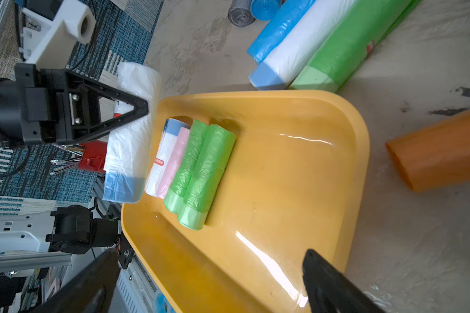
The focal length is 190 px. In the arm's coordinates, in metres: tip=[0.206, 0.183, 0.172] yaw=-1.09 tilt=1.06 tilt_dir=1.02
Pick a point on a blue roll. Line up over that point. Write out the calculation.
Blue roll: pixel (287, 19)
Where the gripper would land: (310, 247)
Offset right in the image ~ 0.031 m (as if seen from straight overhead; perspective puts the point's pixel left of the landing spot)
Offset up in the image ~ 0.261 m
Image right, in the arm's axes = (cos(yaw), sin(yaw)) = (cos(-1.09), sin(-1.09)) = (0.462, -0.887)
Image up, in the arm's axes = (-sin(yaw), cos(yaw)) = (0.887, 0.462)
Move = offset right * image right + offset up * image up = 0.031 * (0.462, -0.887) + 0.261 * (0.887, 0.462) = (0.246, 0.093) m
Target = tip + move = (0.206, 0.183) + (0.246, 0.093) = (0.452, 0.276) m
Length of the move = sqrt(0.246**2 + 0.093**2) = 0.263 m
Lined up before moving (within 0.02 m)? 0.263 >= 0.02, so no
